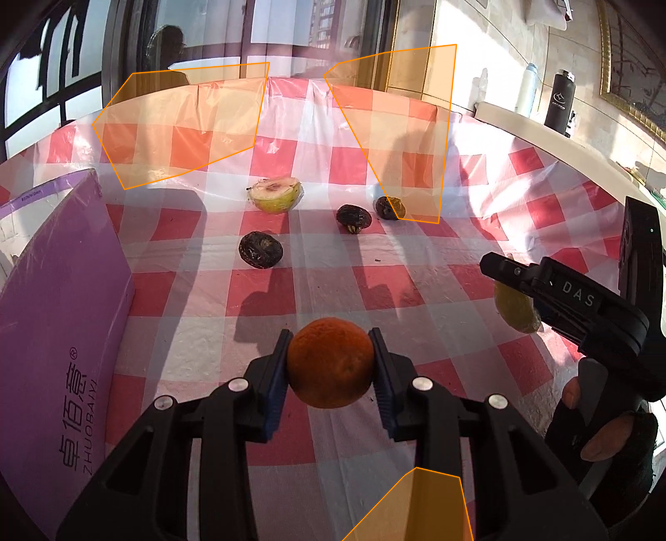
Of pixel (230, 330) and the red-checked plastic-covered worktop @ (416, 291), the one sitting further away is the red-checked plastic-covered worktop @ (416, 291).
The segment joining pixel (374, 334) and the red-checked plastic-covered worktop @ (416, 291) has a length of 13.6 centimetres.
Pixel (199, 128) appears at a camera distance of 24.8 centimetres.
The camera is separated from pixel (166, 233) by 25.6 centimetres.
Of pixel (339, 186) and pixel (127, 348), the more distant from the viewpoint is pixel (339, 186).
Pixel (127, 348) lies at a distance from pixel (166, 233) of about 15.7 centimetres.
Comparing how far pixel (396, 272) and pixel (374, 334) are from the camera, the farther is pixel (396, 272).
